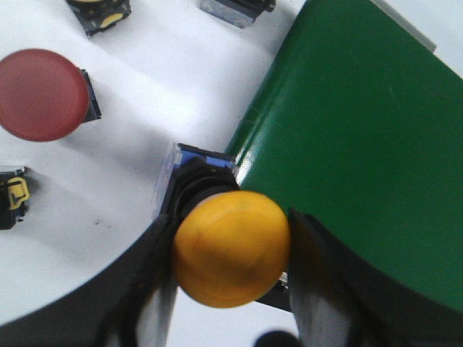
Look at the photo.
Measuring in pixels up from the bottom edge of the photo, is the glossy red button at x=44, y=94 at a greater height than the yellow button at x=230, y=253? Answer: Yes.
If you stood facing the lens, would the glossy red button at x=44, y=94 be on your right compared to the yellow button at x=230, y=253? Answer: Yes.
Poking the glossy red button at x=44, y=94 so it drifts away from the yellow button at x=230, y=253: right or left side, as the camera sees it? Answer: Right.
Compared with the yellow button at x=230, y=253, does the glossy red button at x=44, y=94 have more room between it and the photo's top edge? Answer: No.
